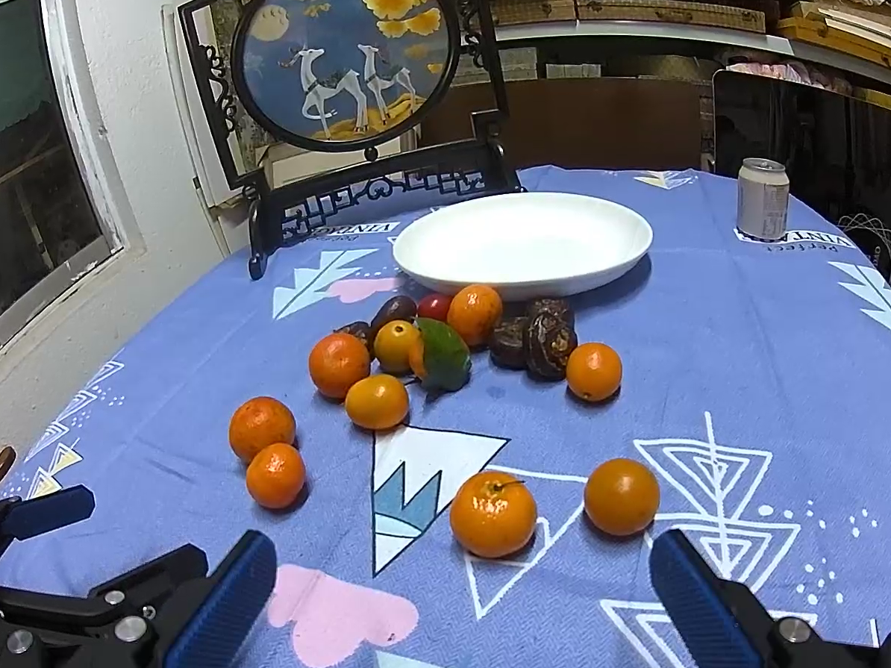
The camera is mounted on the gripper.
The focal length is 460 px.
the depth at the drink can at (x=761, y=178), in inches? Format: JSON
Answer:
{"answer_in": 15.2}
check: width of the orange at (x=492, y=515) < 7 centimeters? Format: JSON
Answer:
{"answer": true}
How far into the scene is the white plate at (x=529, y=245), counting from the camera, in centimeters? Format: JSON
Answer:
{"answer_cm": 46.5}
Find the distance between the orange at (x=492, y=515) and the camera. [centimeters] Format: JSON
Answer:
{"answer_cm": 19.7}
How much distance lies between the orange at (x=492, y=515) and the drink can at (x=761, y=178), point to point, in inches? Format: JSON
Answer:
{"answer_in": 18.7}
